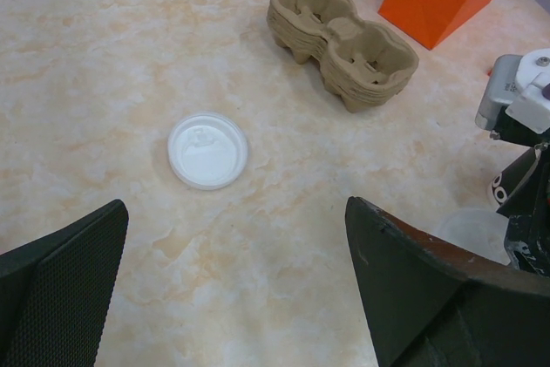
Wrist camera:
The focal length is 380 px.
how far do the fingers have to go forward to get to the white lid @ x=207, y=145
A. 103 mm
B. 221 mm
B
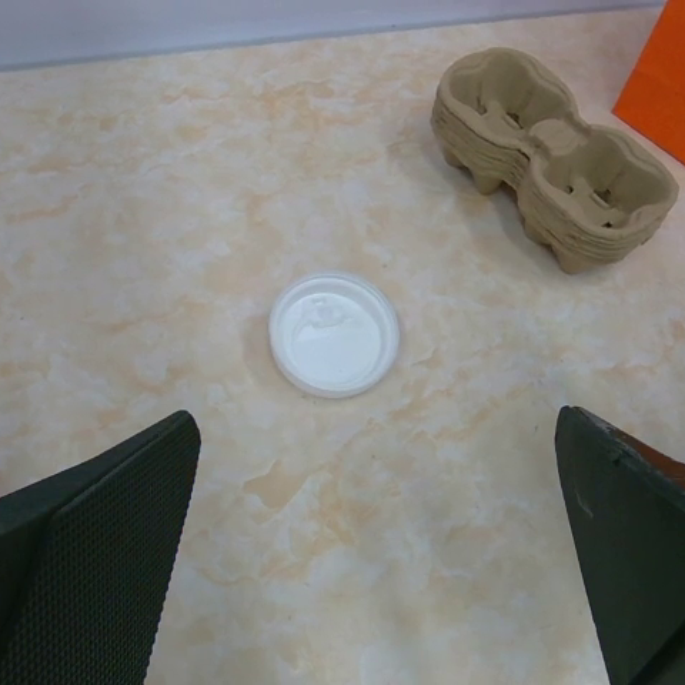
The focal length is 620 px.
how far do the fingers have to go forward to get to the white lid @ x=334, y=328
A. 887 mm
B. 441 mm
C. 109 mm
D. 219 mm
D
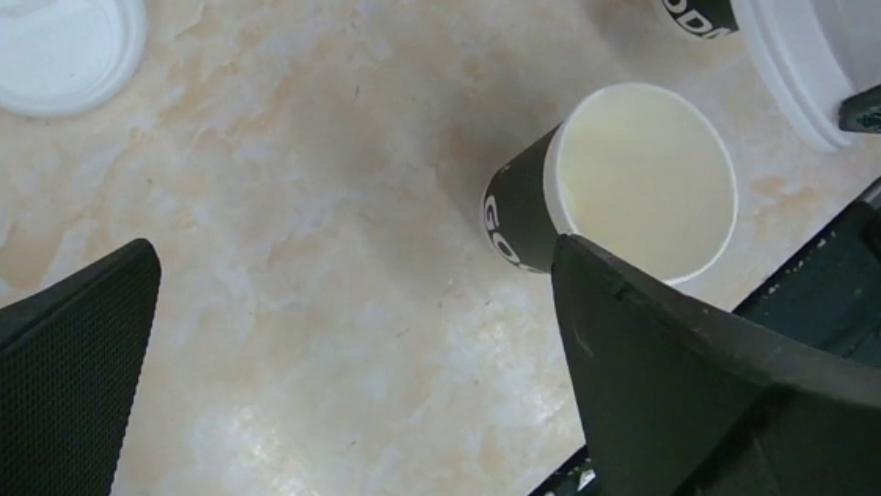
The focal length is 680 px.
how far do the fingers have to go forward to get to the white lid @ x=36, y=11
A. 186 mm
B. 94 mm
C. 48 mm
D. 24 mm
A
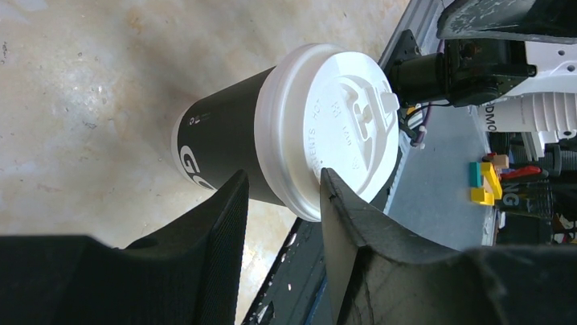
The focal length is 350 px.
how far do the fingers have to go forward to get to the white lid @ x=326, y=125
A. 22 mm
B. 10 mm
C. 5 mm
A
